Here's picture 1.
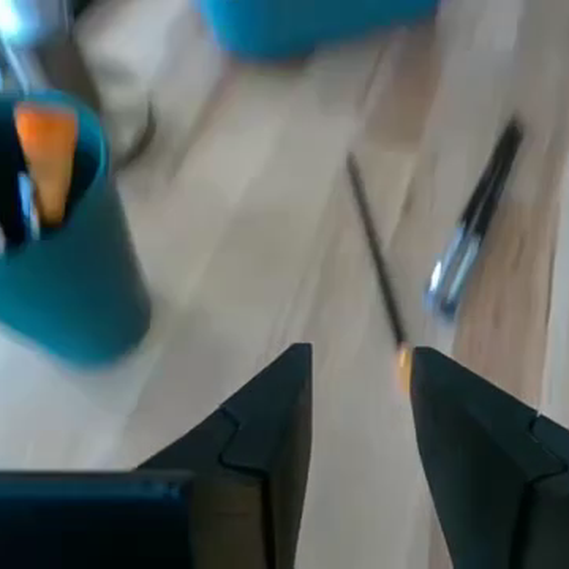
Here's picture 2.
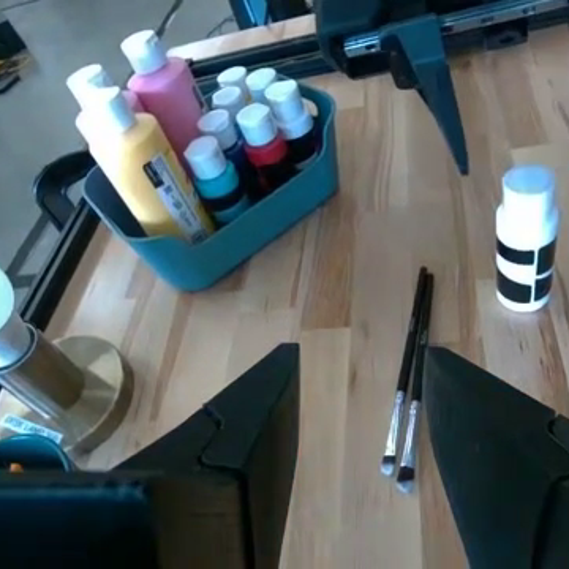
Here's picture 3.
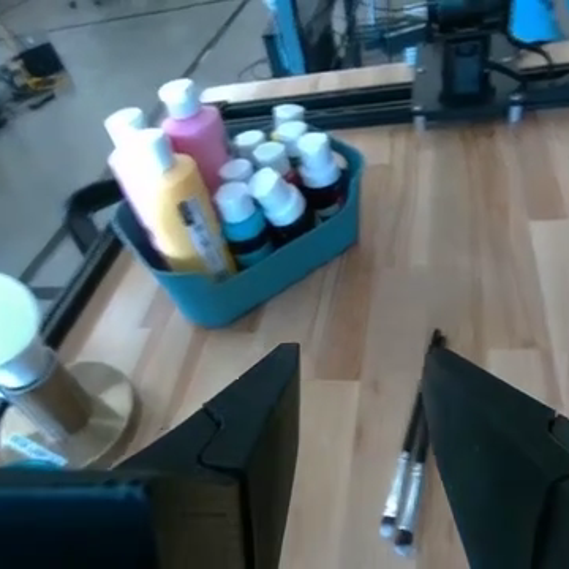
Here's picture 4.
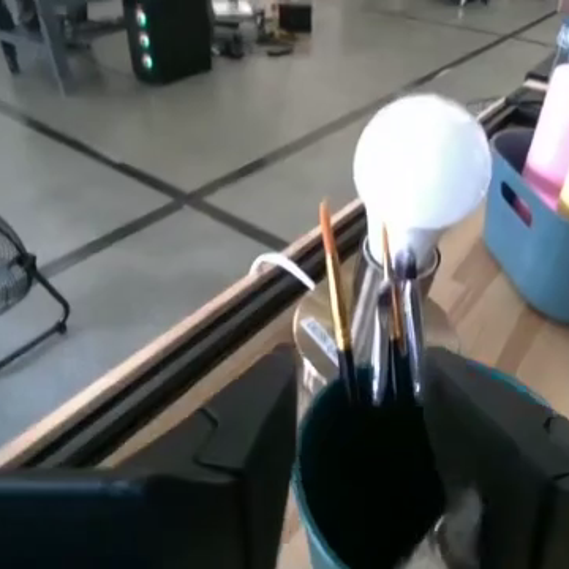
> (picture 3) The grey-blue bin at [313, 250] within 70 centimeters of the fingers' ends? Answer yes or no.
Yes.
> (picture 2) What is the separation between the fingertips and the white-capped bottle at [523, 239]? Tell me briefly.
approx 21.3 centimeters
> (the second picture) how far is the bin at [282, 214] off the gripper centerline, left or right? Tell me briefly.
Roughly 4.1 centimeters left for the bin at [282, 214].
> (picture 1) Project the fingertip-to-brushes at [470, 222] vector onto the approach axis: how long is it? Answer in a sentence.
I'd say 18.8 centimeters.
